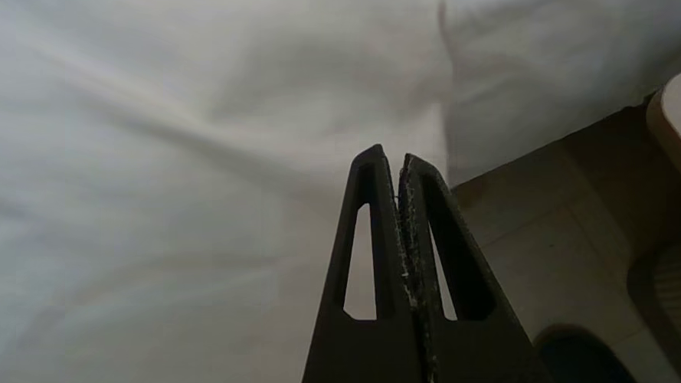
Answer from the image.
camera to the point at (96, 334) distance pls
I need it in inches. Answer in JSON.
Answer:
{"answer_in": 7.9}
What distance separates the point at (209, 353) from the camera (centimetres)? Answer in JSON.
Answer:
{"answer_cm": 20.3}
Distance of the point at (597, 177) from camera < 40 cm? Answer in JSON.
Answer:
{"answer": false}
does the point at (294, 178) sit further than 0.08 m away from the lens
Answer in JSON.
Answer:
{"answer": true}
